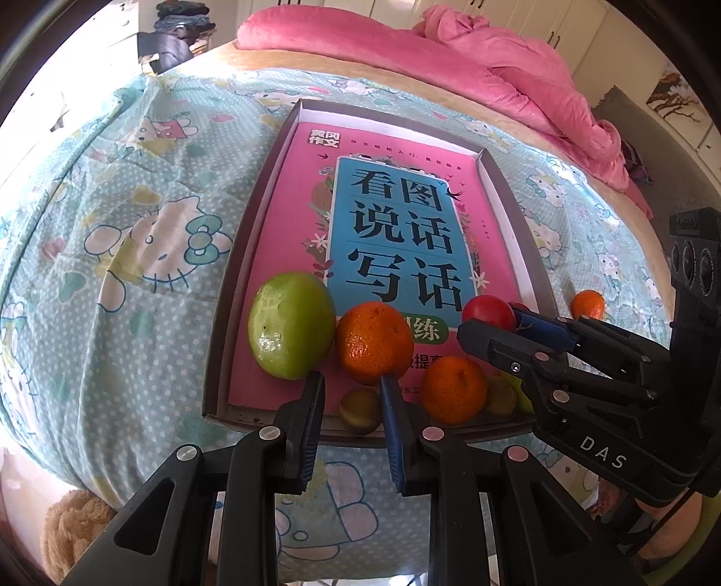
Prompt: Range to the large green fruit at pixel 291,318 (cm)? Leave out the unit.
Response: 11.7

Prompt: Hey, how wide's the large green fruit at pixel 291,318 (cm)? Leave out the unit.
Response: 4.0

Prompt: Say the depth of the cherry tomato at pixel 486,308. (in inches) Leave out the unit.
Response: 5.6

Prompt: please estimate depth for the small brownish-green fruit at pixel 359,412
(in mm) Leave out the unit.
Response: 122

